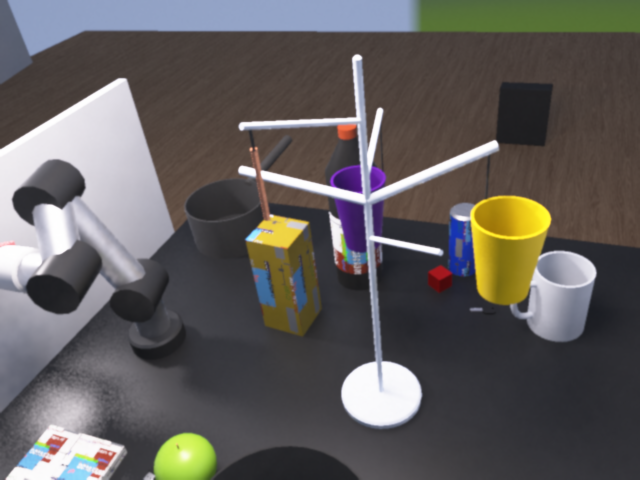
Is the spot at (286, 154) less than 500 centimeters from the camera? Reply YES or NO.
YES
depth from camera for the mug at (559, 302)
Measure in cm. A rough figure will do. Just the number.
87
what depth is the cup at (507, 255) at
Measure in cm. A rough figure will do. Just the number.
63
